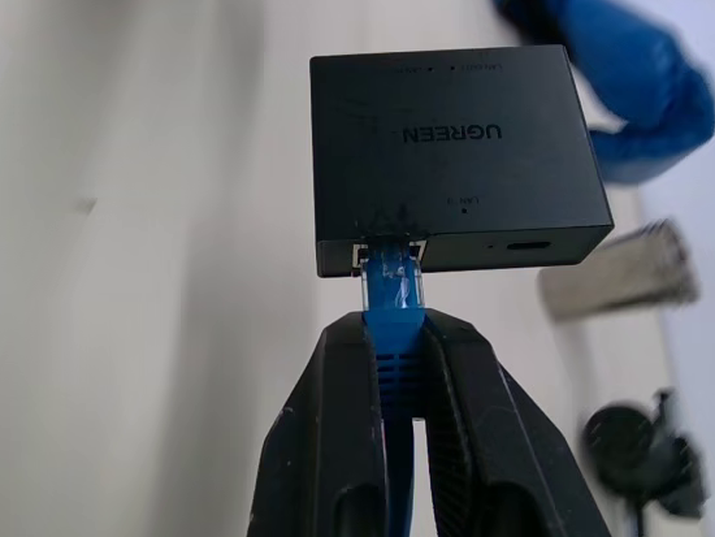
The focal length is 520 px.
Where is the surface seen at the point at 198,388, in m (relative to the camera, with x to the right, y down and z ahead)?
(-0.047, 0.035, 0.149)

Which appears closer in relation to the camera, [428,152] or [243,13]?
[428,152]

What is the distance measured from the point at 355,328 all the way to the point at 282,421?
0.076 feet

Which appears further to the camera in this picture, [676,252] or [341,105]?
[676,252]

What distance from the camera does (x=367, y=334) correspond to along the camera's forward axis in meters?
0.09

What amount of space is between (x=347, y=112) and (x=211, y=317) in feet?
0.28

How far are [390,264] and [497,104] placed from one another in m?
0.04

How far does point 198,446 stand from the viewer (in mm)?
143

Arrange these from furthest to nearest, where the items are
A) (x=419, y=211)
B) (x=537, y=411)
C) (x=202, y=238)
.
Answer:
(x=202, y=238)
(x=419, y=211)
(x=537, y=411)

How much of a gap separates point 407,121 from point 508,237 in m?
0.03

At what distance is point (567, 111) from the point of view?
0.358 feet

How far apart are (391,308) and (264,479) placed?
0.04 m

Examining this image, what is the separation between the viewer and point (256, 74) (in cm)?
21.8

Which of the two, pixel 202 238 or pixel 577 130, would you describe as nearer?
pixel 577 130

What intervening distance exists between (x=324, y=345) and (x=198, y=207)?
0.11 meters

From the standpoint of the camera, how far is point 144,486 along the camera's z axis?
0.13 meters

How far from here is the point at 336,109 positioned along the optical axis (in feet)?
0.35

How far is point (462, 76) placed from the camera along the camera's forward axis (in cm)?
11.1

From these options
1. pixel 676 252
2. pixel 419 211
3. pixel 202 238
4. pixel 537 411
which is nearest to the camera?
pixel 537 411

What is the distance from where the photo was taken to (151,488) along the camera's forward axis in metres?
0.13

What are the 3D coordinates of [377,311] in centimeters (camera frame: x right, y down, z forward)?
(0.4, 0.8, 9.2)

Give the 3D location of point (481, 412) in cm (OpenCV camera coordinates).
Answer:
(1.6, 1.8, 6.5)

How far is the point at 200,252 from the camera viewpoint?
16.7 centimetres
